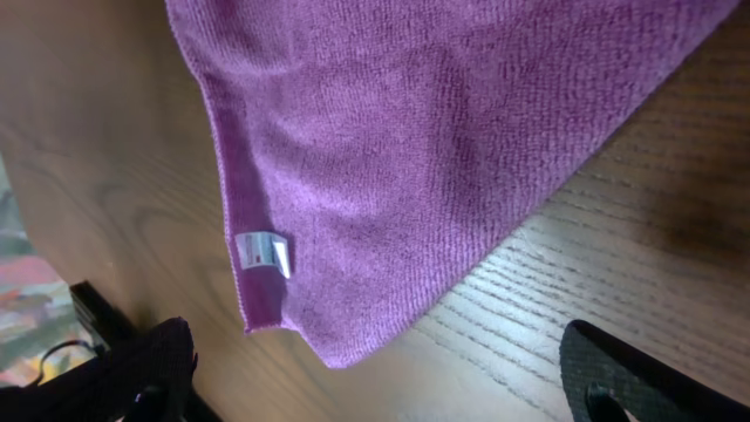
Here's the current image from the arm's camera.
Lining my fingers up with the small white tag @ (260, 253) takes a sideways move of 61 mm to the left.
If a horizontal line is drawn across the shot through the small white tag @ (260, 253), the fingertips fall below it.
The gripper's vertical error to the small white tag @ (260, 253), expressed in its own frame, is 37 mm down.
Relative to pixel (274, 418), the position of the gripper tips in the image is higher.
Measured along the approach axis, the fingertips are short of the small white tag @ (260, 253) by 106 mm.
